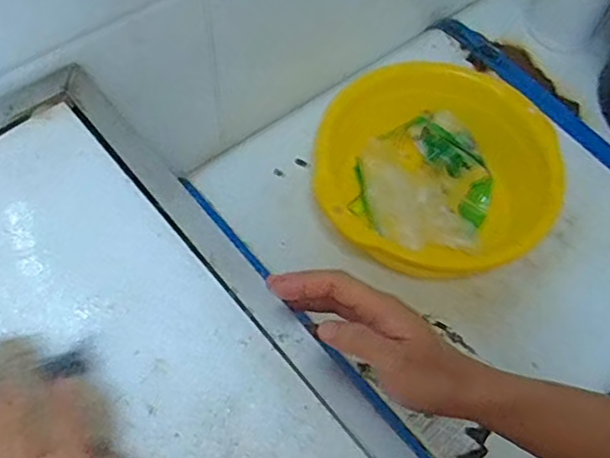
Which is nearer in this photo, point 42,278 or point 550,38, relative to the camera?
point 42,278

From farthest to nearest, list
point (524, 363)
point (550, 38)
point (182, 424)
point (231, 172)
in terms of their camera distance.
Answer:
point (550, 38), point (231, 172), point (524, 363), point (182, 424)

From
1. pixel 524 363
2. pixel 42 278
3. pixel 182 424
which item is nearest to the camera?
pixel 182 424

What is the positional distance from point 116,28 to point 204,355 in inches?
13.03

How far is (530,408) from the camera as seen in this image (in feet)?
1.405

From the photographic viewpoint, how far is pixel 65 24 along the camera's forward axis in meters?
0.566

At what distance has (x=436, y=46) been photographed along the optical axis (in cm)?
97.1

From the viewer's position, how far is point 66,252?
0.514m

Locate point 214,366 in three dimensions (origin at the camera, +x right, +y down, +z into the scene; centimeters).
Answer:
(-6.7, 10.2, 47.1)

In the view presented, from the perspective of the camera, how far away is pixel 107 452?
43.3 cm

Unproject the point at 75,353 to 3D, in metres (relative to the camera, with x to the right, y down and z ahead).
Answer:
(-0.166, 0.090, 0.465)

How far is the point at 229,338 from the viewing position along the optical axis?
1.572 feet

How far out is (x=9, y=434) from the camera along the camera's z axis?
42.3 cm

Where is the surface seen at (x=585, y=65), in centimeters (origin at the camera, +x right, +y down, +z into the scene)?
(42.8, -25.0, 93.8)

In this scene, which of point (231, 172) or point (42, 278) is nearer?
point (42, 278)

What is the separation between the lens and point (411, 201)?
75.7cm

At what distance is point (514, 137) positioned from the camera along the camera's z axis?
0.790 metres

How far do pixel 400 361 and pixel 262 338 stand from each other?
11.2 cm

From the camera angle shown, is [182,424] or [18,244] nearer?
[182,424]

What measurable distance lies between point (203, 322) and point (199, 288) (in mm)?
28

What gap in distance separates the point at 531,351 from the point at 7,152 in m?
0.598

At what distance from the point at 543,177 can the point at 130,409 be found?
57.2 cm

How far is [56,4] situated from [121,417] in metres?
0.345
